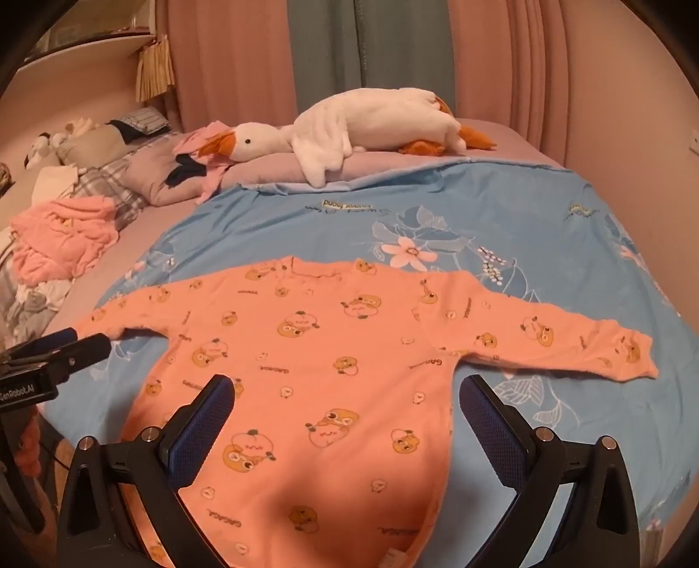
Point (187, 460) appears at a camera distance of 0.062 meters.
Comparing how far point (414, 73) and point (510, 427) are from the camera, the nearer is point (510, 427).
In camera coordinates, point (234, 117) has a depth of 1.016 meters.
The range from the camera to point (532, 434) is 0.064 meters.
Measured from the camera, the farther of point (130, 379) and point (507, 102) is point (507, 102).
Going straight from point (130, 379) to point (507, 102) covers 1.511 meters.
